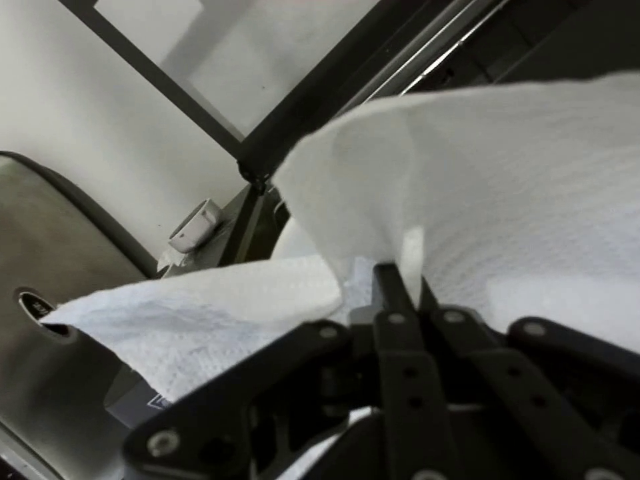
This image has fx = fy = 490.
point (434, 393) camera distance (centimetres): 9.2
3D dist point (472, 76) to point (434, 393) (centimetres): 21.3
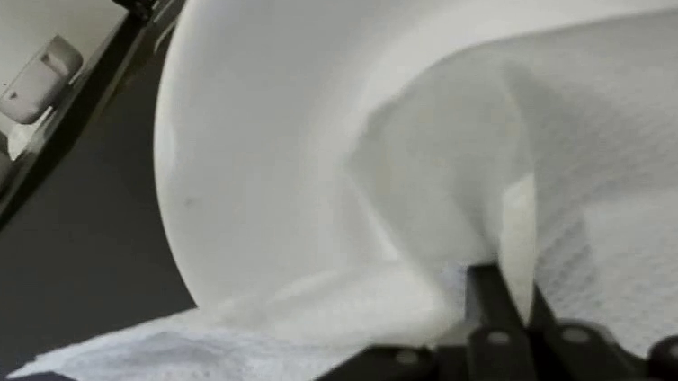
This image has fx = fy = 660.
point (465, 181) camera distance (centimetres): 16.4
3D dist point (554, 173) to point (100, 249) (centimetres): 11.8
